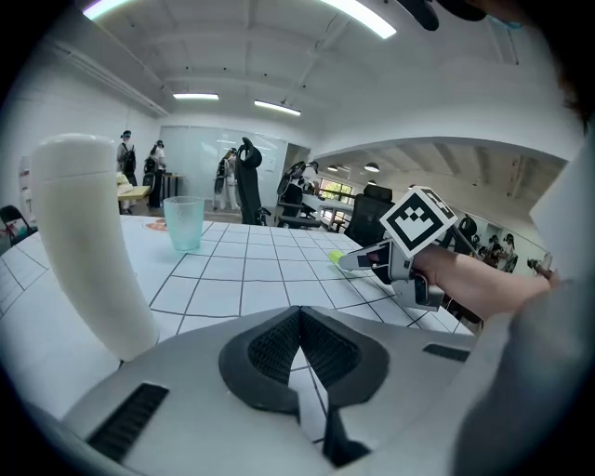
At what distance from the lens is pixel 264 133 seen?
3.89 m

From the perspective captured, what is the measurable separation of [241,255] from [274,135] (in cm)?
508.7

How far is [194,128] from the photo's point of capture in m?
3.14

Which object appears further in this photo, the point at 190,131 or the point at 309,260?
the point at 190,131

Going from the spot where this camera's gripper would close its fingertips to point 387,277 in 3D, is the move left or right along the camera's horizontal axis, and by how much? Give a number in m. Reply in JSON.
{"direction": "right", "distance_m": 0.152}

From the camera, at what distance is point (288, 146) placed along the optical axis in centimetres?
445.6

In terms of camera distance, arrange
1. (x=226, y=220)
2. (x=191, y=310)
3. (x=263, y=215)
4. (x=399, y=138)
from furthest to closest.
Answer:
1. (x=226, y=220)
2. (x=399, y=138)
3. (x=263, y=215)
4. (x=191, y=310)

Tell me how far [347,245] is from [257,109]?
5.32 m

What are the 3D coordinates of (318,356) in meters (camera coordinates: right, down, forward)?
(0.014, 0.083, 0.079)

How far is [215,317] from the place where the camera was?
0.14m

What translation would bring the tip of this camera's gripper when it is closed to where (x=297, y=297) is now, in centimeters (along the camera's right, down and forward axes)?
(-1.1, 3.9, 9.2)

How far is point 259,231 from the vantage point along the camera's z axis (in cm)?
42.8

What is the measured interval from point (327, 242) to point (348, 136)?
3.92 metres

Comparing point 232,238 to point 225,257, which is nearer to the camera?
point 225,257

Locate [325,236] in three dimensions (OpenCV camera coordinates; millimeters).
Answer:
(100, -1, 510)

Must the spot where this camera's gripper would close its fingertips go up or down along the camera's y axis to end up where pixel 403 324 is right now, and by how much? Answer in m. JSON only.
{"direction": "down", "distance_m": 0.087}

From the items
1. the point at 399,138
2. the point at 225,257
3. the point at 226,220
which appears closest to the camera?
the point at 225,257

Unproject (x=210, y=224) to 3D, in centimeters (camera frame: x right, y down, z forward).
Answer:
(-26.8, -3.8, 38.7)

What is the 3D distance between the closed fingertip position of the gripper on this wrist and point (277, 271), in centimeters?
15.1

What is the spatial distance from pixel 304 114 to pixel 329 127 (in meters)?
1.02

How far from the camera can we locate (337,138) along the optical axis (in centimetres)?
352.8

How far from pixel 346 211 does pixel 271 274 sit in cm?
253.7

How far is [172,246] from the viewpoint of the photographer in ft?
0.78

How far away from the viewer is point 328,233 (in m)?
0.55

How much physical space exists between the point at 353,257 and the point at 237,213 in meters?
3.72

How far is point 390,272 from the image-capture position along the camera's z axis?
164mm

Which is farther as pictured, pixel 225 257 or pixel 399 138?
pixel 399 138
